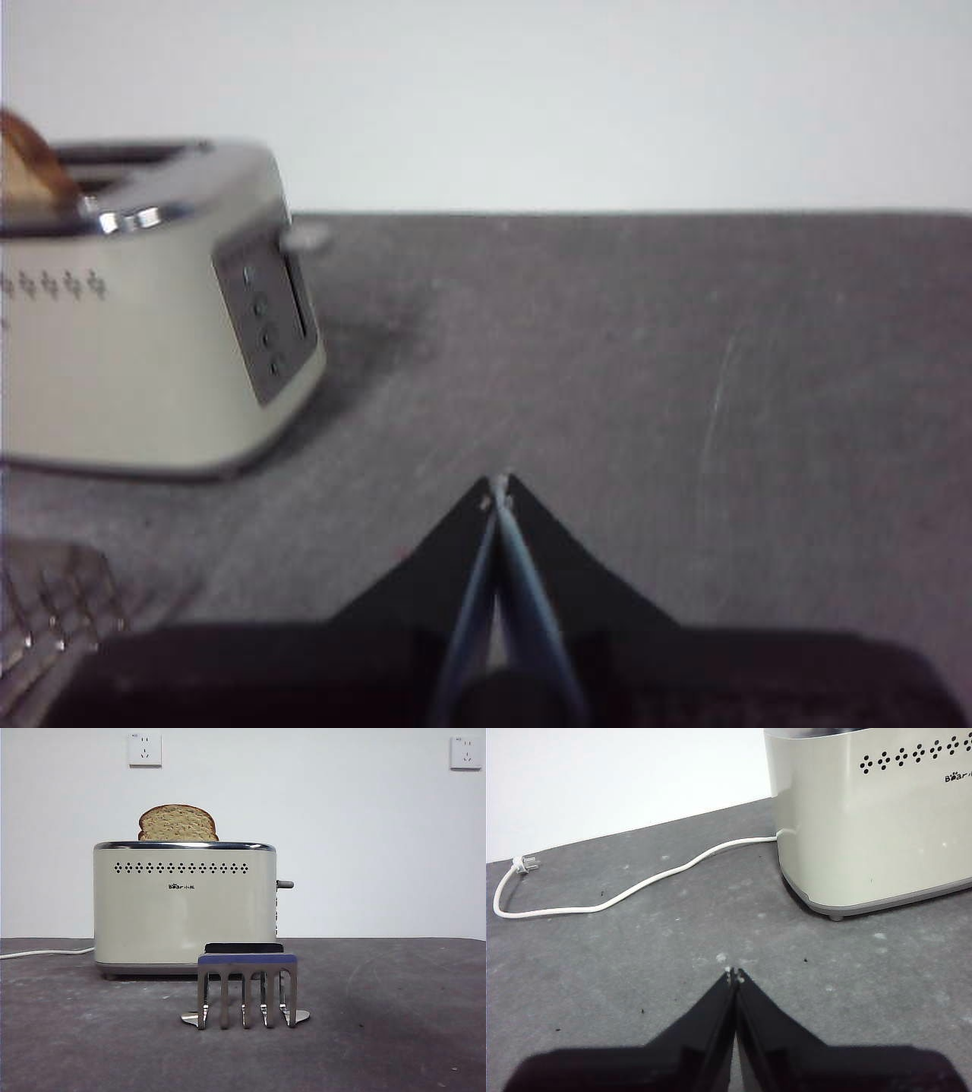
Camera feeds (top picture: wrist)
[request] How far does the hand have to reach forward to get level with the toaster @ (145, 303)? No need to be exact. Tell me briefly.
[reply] Looking down the gripper's axis, the fingertips are behind the toaster @ (145, 303) by 23 cm.
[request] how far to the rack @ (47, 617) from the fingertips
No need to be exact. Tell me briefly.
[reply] From the fingertips, the distance to the rack @ (47, 617) comes to 34 cm.
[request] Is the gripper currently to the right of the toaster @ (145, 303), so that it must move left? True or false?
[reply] true
